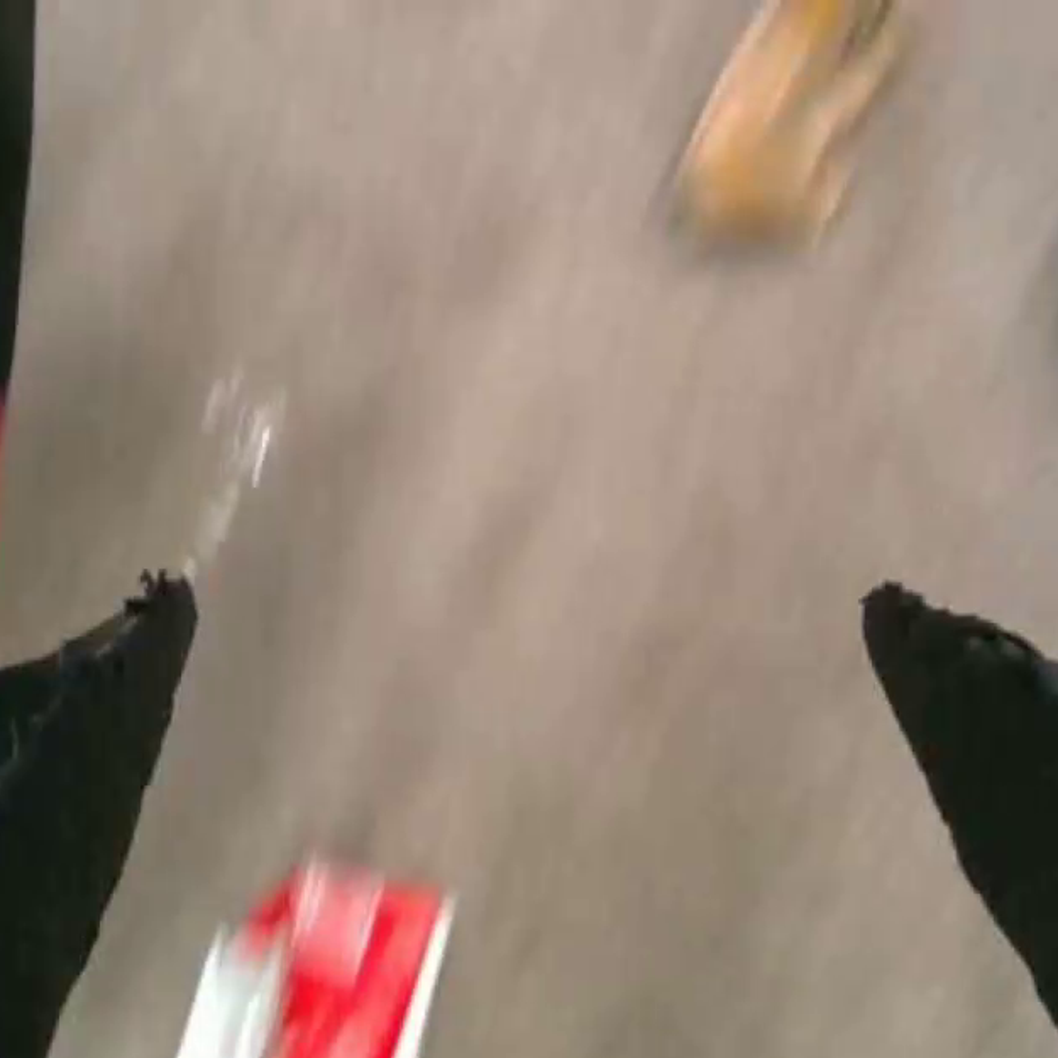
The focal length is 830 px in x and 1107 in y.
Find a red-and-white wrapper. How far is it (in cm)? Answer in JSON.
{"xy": [298, 1052], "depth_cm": 34.4}
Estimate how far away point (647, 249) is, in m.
0.475
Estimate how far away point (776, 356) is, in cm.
45.4
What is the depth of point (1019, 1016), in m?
0.358
